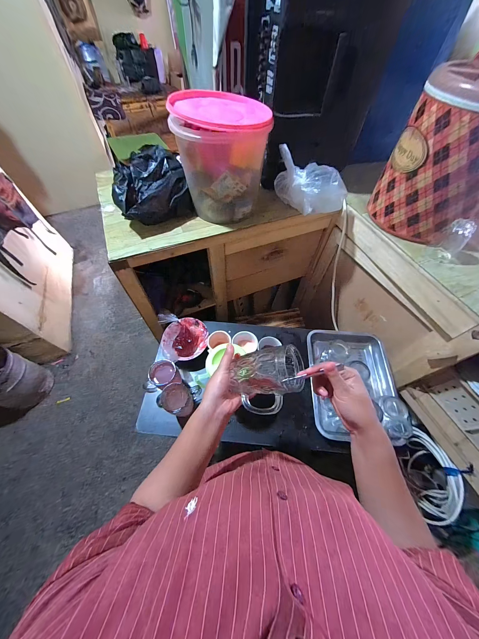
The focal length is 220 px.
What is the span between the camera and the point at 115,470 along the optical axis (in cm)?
129.9

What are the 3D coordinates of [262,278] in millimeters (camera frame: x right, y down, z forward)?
(109, -189, 1025)

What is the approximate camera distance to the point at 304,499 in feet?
0.84

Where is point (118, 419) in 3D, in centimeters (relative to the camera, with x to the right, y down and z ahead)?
(-77.9, 64.2, 141.8)

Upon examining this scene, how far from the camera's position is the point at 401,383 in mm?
775

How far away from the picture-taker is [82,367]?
1563mm

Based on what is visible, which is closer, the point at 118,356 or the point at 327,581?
the point at 327,581

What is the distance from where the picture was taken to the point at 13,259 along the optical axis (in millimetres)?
1270

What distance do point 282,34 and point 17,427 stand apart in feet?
7.17

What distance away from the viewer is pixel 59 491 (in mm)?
1244

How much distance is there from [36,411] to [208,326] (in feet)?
4.89

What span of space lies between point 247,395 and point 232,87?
4.283ft

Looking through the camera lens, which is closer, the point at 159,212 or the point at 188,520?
the point at 188,520

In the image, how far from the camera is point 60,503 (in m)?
1.22

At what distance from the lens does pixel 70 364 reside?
1.58m

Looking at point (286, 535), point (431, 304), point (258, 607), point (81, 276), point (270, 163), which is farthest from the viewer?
point (81, 276)

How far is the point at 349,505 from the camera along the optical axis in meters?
0.26

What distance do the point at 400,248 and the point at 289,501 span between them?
2.334 feet

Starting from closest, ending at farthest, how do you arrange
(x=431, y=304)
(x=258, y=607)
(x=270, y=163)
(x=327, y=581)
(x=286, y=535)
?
(x=258, y=607), (x=327, y=581), (x=286, y=535), (x=431, y=304), (x=270, y=163)

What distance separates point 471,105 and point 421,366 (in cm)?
65.1

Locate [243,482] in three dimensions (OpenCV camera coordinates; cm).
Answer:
(0.5, 20.4, 27.5)

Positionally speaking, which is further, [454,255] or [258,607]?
[454,255]

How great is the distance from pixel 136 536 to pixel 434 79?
3.180ft
